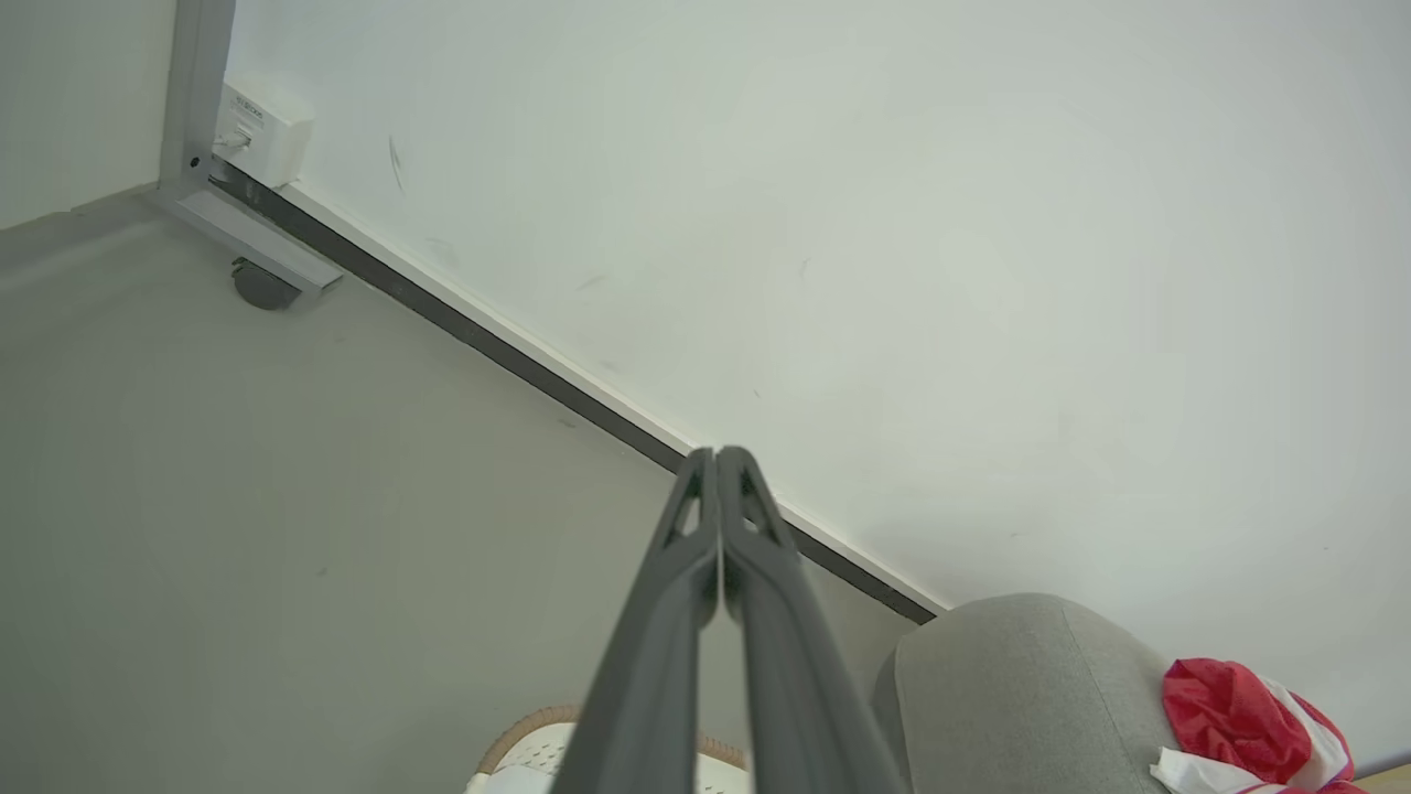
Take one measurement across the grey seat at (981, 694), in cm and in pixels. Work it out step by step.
True size ~ 30.3 cm
Edges: (874, 694), (1160, 694)
Size in the image = 1160 - 874 = 286 px
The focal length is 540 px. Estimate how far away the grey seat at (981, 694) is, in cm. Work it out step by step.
Depth = focal length * true size / size in the image = 540 * 30.3 / 286 = 57.2 cm
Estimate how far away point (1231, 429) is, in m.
0.696
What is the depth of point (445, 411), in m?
0.672
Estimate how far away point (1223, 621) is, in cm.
90.6
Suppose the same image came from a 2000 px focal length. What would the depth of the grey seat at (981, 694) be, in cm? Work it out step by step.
Depth = focal length * true size / size in the image = 2000 * 30.3 / 286 = 211.9 cm
